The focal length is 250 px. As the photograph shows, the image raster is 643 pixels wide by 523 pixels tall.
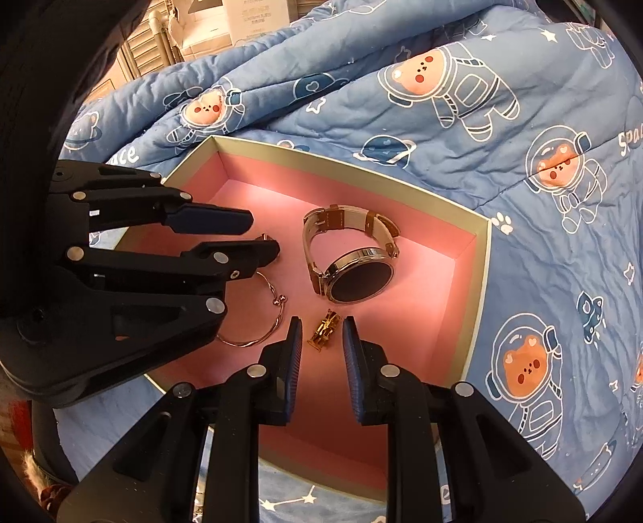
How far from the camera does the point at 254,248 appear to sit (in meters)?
0.125

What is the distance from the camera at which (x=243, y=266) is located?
0.115 m

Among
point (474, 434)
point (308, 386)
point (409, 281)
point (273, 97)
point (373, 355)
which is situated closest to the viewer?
point (474, 434)

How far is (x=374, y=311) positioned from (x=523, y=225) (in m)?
0.152

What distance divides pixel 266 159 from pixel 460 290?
149mm

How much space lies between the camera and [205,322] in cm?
7.0

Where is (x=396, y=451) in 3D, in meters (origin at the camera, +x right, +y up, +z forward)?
(0.017, -0.044, 0.042)

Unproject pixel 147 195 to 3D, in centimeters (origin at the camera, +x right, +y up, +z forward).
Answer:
(-8.5, 3.2, 9.7)

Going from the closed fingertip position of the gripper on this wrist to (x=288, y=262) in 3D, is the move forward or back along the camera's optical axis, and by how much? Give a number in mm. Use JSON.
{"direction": "forward", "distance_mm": 30}

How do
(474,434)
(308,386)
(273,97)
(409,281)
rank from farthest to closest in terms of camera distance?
(273,97) → (409,281) → (308,386) → (474,434)

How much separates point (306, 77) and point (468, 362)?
233mm

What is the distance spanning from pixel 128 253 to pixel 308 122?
19.7cm

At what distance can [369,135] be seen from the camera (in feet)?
0.645

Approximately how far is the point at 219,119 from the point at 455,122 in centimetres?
21.0

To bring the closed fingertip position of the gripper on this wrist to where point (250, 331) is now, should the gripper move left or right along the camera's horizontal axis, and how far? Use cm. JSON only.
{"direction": "left", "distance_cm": 4.3}

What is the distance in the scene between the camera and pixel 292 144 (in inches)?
8.17

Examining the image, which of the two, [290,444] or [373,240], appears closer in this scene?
[290,444]

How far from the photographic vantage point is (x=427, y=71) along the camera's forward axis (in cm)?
13.3

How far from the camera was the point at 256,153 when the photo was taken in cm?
15.6

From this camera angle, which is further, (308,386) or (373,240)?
(373,240)

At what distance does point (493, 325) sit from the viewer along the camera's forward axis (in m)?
0.130

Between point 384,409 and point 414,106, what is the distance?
199 millimetres

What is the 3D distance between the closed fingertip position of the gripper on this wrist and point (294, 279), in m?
0.038

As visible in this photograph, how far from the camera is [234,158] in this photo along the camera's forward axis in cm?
16.9

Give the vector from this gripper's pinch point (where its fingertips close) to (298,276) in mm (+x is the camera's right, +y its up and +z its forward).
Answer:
(-15, 26, 25)

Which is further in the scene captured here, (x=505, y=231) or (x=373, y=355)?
(x=505, y=231)

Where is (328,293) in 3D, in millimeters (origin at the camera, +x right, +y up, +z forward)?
(4, -18, 128)
